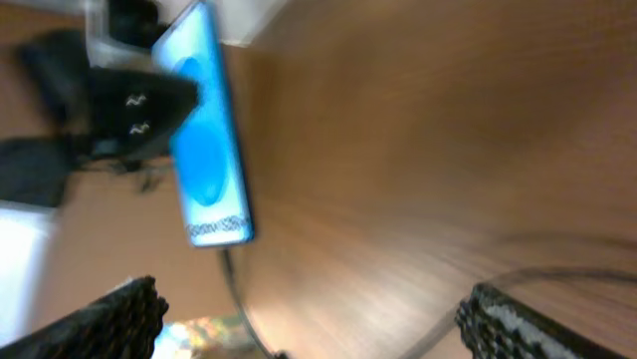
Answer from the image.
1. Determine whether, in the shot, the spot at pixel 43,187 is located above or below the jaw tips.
Above.
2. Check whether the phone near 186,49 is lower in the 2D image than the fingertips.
No.
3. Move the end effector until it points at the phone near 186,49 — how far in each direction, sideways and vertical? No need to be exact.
9 centimeters left; 6 centimeters up.
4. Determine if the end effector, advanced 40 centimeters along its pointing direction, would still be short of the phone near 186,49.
No.
